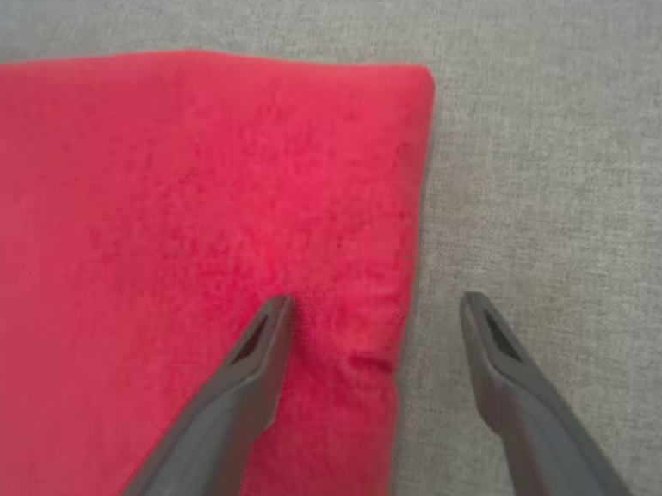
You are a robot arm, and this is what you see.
Operator: Can you tell me which is farther away, point [590, 38] or point [592, 290]?
[a] point [590, 38]
[b] point [592, 290]
Robot: [a]
Operator: Which sits in front relative to the camera, point [516, 273] or point [256, 22]?
[a] point [256, 22]
[b] point [516, 273]
Robot: [b]
Operator: Is point [506, 218] less than 1.9 inches out from the lens?
[a] No
[b] Yes
Robot: [a]
